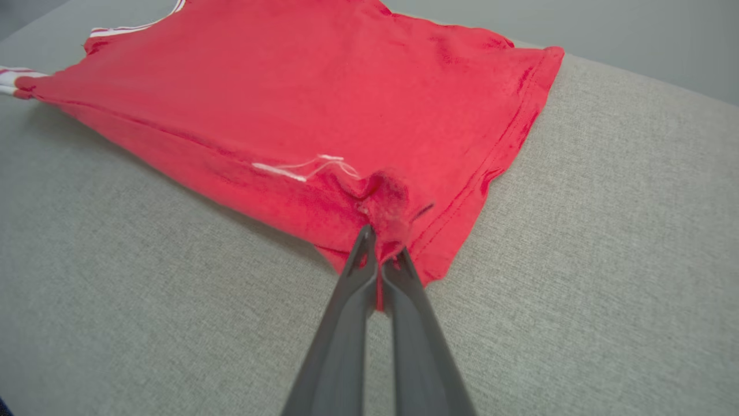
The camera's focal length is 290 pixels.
Query: Tell me how far into the scene the spot at (504,90) sits, measured from the camera.
Result: about 8.8 inches
Query: distance from camera to the spot at (620,327)?
Result: about 5.9 inches
Query: How far into the scene is the spot at (442,218), counting from the camera?
Result: about 6.7 inches
Query: How far into the scene is the spot at (331,116), counting from the camera?
Result: about 8.5 inches
